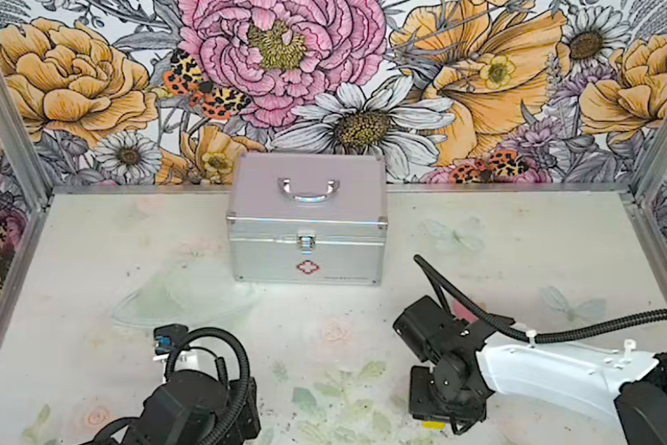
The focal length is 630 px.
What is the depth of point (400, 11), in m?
0.996
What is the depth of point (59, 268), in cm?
111.9
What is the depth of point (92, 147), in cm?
121.1
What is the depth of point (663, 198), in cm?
123.0
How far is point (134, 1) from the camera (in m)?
0.982
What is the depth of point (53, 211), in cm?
122.4
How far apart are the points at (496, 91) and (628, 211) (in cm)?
38.3
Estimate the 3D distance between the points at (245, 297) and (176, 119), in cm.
35.2
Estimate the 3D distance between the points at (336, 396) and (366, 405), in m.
0.047
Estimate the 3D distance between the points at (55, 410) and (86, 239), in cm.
33.8
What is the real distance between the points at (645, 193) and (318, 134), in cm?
66.8
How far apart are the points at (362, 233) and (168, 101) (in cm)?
42.9
